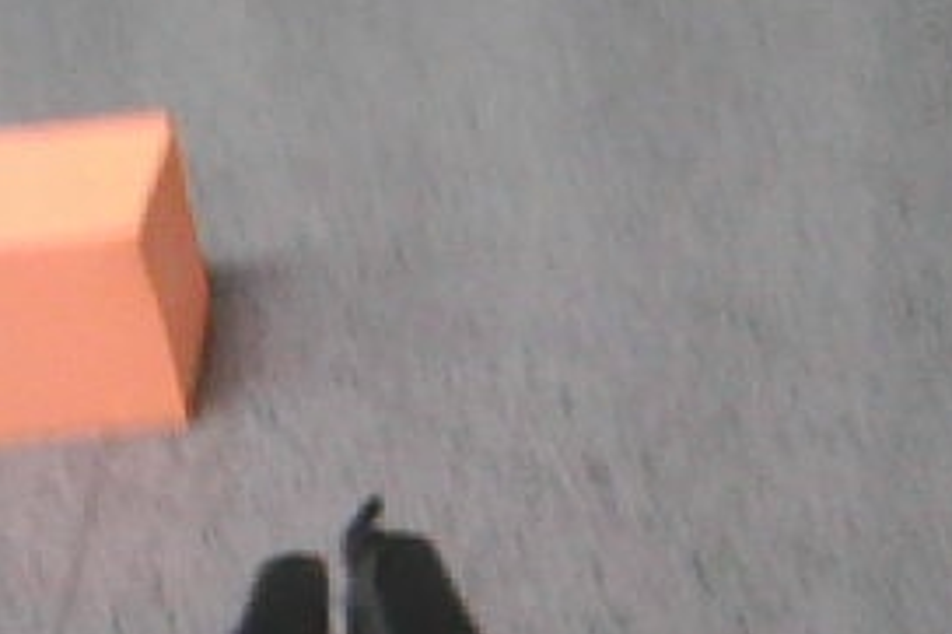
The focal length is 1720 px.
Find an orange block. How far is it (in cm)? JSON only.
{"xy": [61, 274], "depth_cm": 42.4}
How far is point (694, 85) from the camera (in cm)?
57.1
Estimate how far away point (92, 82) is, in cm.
63.4
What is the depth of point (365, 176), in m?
0.549
